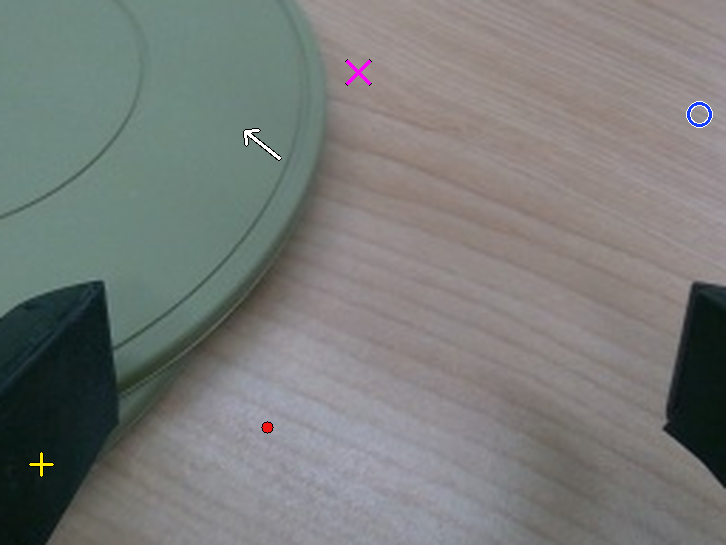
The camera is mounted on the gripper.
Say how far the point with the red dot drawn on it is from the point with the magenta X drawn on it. Estimated: 9.6 centimeters.
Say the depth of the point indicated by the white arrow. It's 12.1 centimeters away.
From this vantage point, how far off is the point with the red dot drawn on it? About 11.4 centimeters.
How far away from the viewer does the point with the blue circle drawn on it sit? The camera is 17.1 centimeters from the point with the blue circle drawn on it.
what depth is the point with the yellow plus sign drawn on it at 6.9 centimeters.
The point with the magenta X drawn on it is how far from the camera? Depth: 16.2 centimeters.
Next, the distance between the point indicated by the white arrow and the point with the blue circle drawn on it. 12.6 centimeters or so.
